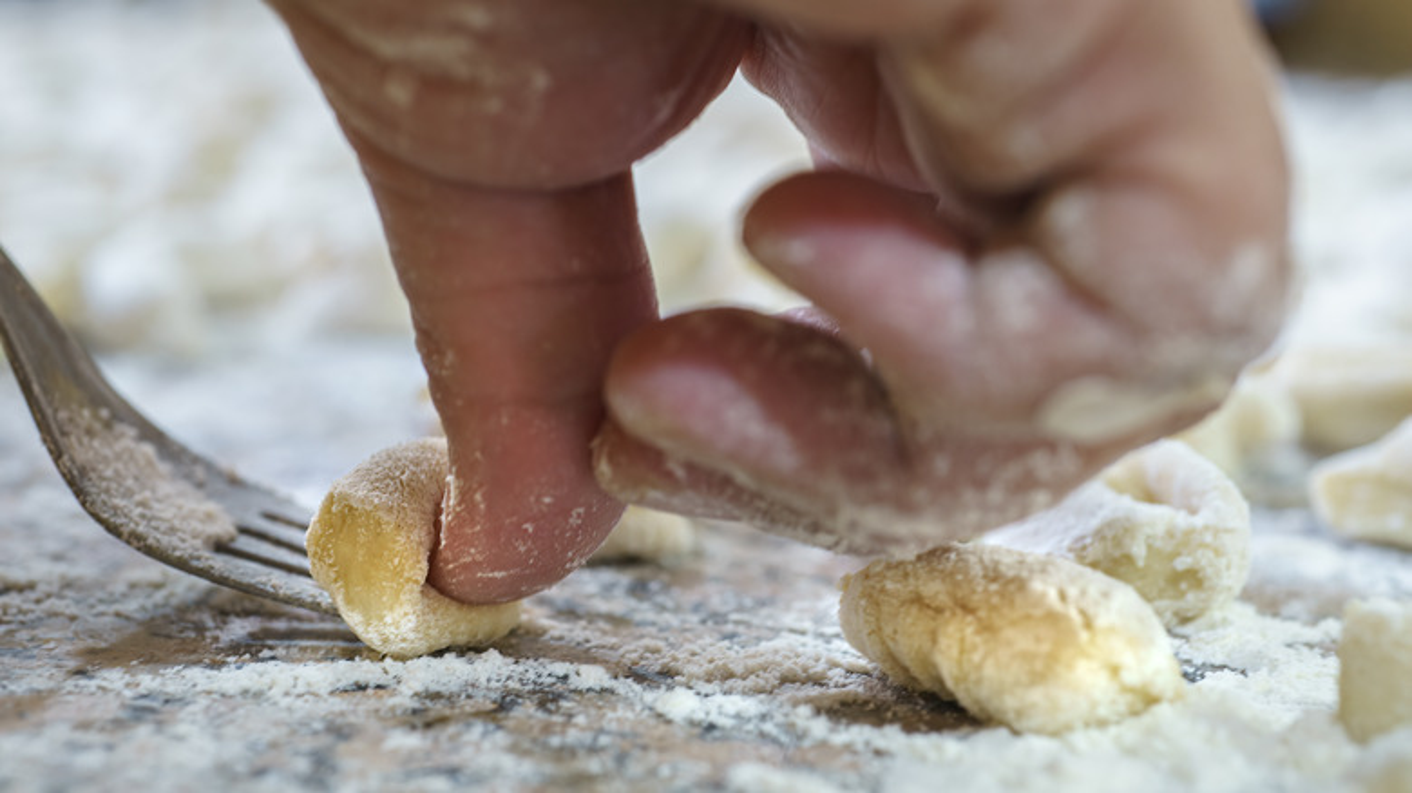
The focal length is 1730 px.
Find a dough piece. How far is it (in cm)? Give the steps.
Location: (1012, 636)
Endpoints: (842, 600), (1179, 672)
Span in the image = sqrt((1179 - 842)^2 + (672 - 600)^2) = 345 px
Real span: about 2.9 cm
Depth = focal length * real span / span in the image = 1730 * 2.9 / 345 = 14.5 cm
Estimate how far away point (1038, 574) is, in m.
0.15
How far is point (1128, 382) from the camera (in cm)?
12.6
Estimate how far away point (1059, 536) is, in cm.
17.6
